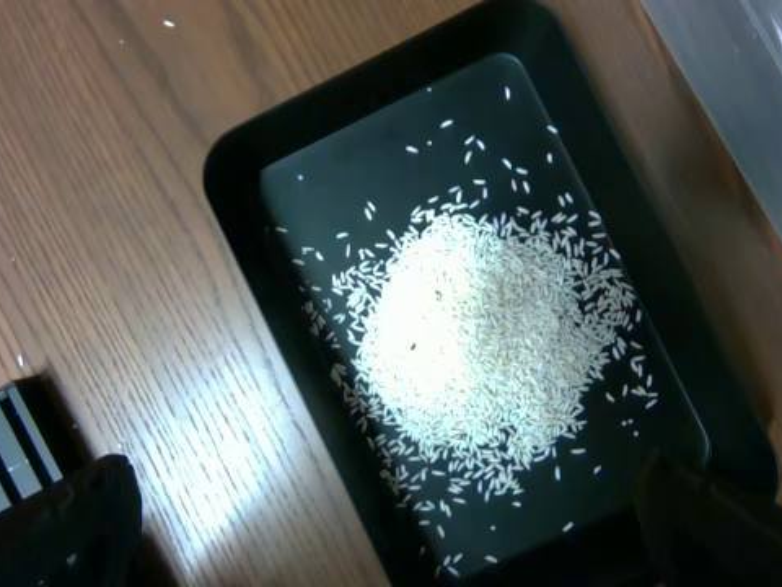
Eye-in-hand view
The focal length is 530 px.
**How much lateral travel brings the tool tip in line with the black tray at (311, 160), in cm? Reply in plain English.**
Best guess: 3.9 centimetres left.

**Estimate how much forward motion is left before the fingertips come level with the black tray. [cm] Reply in plain English.**
21.9 centimetres ahead.

